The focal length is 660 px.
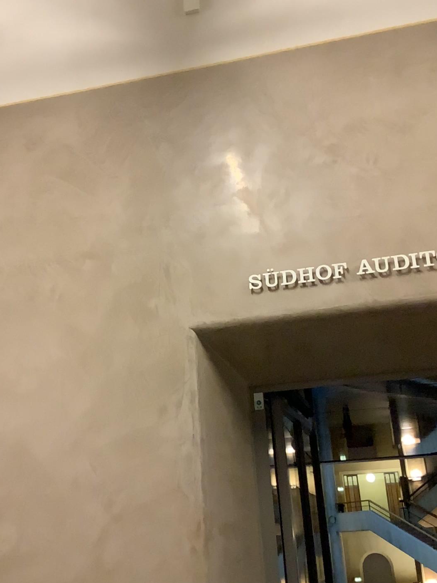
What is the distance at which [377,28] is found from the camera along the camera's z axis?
3.49 m

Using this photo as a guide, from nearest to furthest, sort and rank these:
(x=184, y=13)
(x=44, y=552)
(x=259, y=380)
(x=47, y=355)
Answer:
(x=44, y=552), (x=47, y=355), (x=259, y=380), (x=184, y=13)

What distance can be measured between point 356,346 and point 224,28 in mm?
1904

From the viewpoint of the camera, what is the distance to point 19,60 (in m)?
3.97

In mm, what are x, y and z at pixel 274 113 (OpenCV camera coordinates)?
(294, -927, 3462)

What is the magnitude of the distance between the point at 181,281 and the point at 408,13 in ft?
6.03

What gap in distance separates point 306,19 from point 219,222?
1.25m

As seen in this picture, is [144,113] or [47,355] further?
[144,113]

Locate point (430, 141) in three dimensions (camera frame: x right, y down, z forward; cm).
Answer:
(102, -72, 321)

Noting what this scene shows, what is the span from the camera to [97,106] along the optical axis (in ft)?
12.3

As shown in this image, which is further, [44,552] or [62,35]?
[62,35]

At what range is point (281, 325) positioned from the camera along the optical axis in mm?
3100

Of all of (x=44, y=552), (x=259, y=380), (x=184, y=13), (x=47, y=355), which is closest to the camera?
(x=44, y=552)

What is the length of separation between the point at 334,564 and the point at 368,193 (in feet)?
9.15

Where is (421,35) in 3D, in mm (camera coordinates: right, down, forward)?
(1039, -1312, 3421)

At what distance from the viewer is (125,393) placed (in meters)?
3.12

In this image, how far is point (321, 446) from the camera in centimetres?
487

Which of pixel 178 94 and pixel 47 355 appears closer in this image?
pixel 47 355

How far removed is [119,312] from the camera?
3.27 m

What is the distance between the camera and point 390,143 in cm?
326

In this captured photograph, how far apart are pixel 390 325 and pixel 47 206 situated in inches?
74.4

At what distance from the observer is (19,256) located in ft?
11.5

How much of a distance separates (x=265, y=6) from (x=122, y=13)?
856 mm
